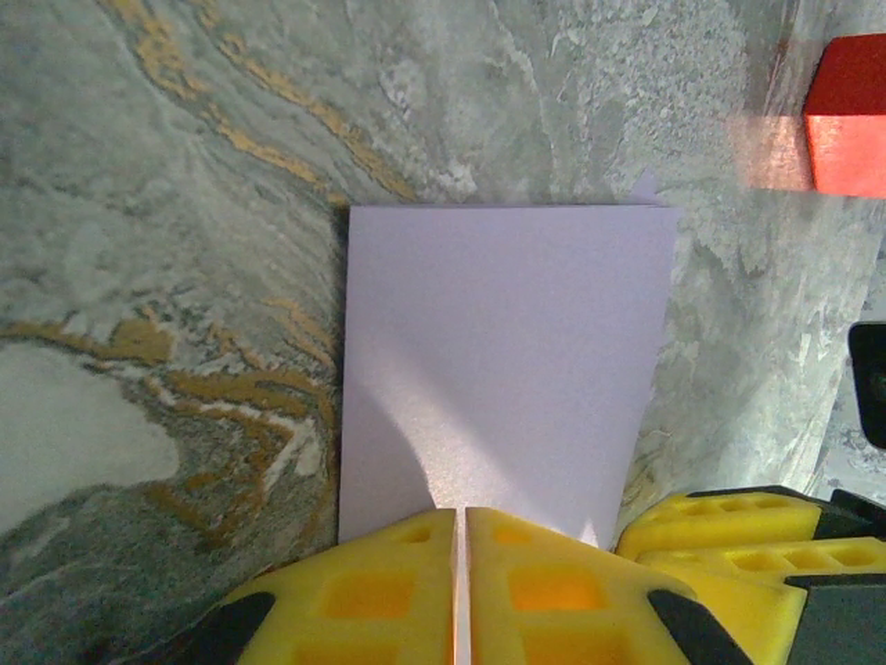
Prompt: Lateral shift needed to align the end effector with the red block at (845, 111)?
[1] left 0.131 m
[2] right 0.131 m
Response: [2] right 0.131 m

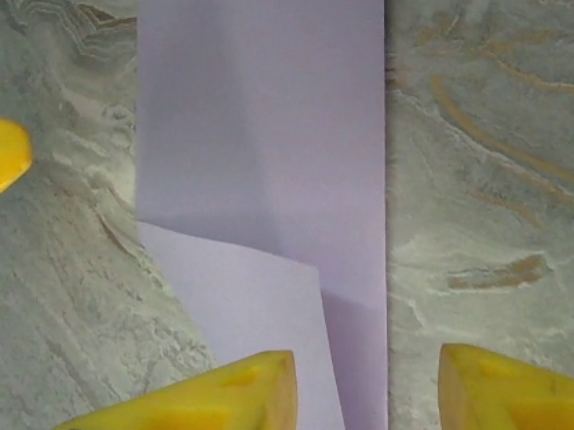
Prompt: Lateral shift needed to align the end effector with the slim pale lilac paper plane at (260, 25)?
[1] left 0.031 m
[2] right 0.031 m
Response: [1] left 0.031 m

